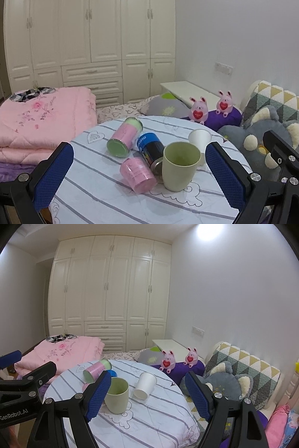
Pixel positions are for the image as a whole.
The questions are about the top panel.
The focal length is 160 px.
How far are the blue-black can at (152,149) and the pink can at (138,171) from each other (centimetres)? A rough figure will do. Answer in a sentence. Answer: The distance from the blue-black can at (152,149) to the pink can at (138,171) is 8 centimetres.
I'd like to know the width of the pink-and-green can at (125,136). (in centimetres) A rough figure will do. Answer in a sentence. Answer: The width of the pink-and-green can at (125,136) is 6 centimetres.
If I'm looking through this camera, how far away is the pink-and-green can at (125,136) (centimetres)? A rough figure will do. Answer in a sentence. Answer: From the viewpoint of this photo, the pink-and-green can at (125,136) is 43 centimetres away.
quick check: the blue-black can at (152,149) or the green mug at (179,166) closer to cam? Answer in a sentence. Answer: Between the green mug at (179,166) and the blue-black can at (152,149), the nearer to the camera turns out to be the green mug.
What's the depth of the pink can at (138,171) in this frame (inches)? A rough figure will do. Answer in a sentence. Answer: The range from the camera to the pink can at (138,171) is 12 inches.
